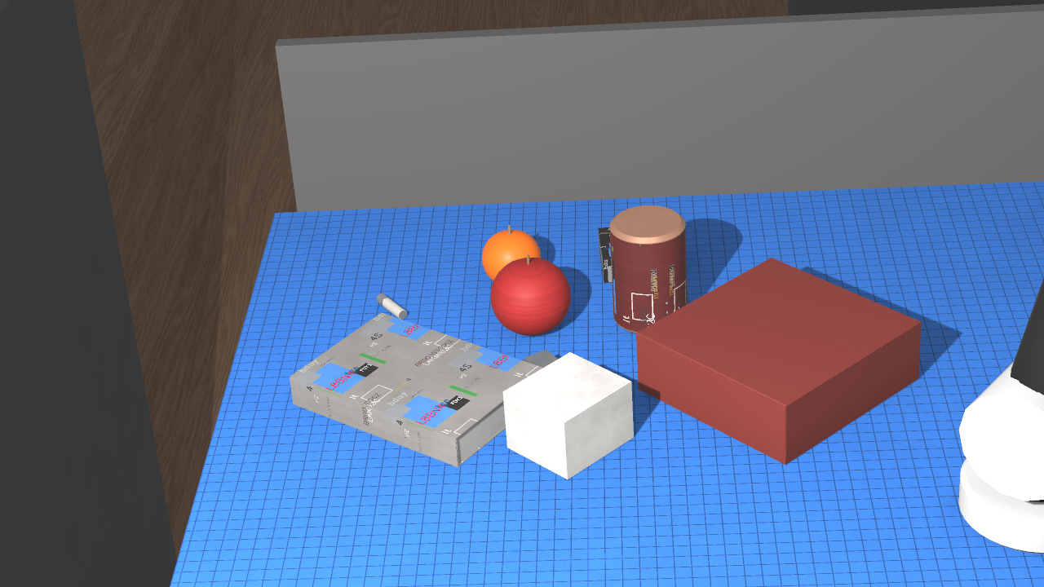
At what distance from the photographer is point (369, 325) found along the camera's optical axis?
2001 mm

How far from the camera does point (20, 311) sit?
1.948m

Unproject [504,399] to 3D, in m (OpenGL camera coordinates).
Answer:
(-0.016, -0.096, -1.832)

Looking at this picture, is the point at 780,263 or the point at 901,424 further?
the point at 780,263

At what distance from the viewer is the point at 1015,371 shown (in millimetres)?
1651

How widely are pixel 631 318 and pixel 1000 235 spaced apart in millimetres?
426

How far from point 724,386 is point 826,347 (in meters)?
0.104

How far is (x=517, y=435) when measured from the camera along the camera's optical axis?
1839 millimetres

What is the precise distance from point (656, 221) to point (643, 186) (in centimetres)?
49.3

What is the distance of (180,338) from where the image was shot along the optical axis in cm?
337.4

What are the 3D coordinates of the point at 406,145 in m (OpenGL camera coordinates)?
(-0.139, 0.178, -2.454)

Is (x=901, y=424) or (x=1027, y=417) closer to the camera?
(x=1027, y=417)

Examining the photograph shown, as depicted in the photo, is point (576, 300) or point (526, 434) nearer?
point (526, 434)

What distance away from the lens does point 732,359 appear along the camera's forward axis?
184.6 cm

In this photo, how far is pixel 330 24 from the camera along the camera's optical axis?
14.740 feet

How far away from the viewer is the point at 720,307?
75.83 inches

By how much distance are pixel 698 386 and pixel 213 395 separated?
1.509 metres

